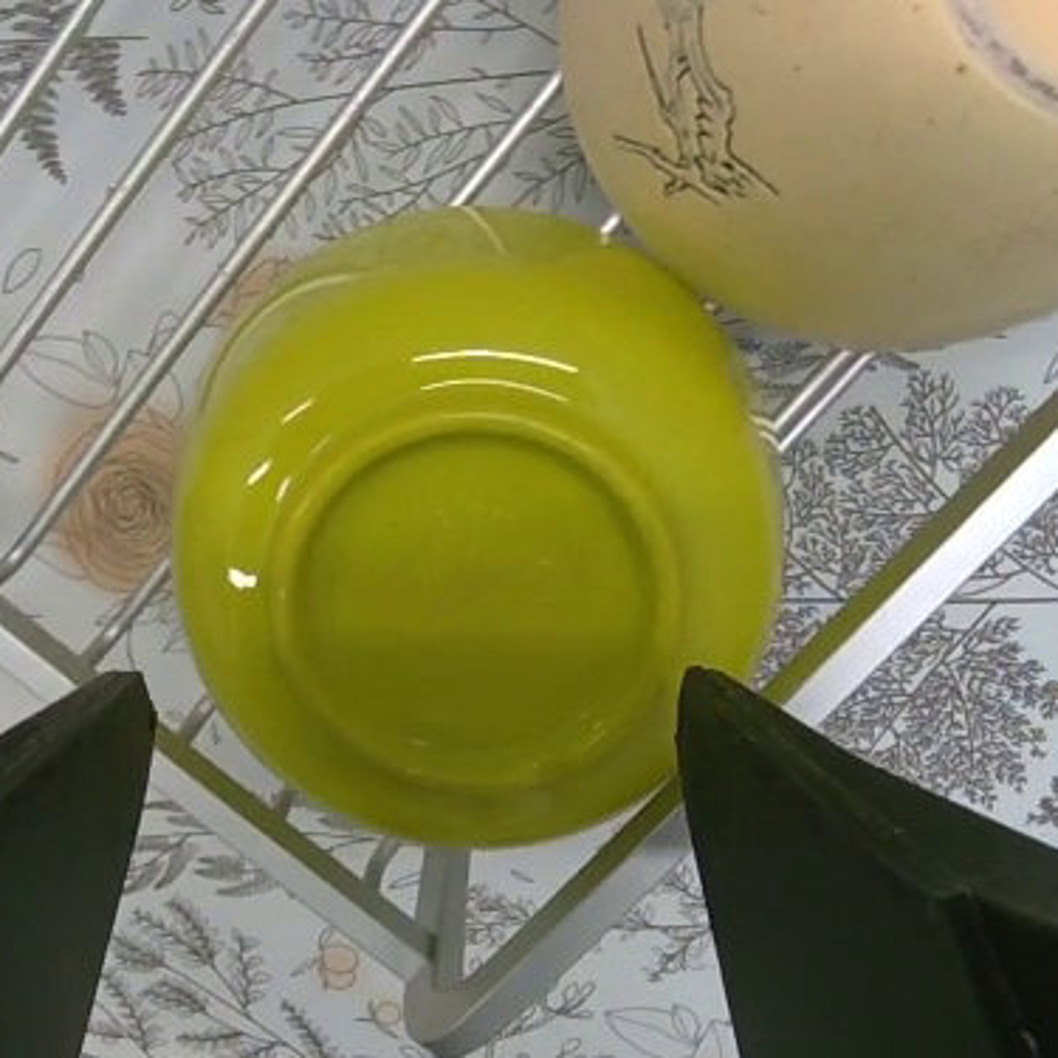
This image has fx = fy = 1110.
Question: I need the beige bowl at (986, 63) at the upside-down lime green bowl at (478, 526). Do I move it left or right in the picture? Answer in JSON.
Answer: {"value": "left"}

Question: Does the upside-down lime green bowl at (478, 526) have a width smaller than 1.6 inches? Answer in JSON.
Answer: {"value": false}

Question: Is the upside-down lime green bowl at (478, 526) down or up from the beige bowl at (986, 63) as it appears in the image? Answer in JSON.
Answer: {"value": "down"}

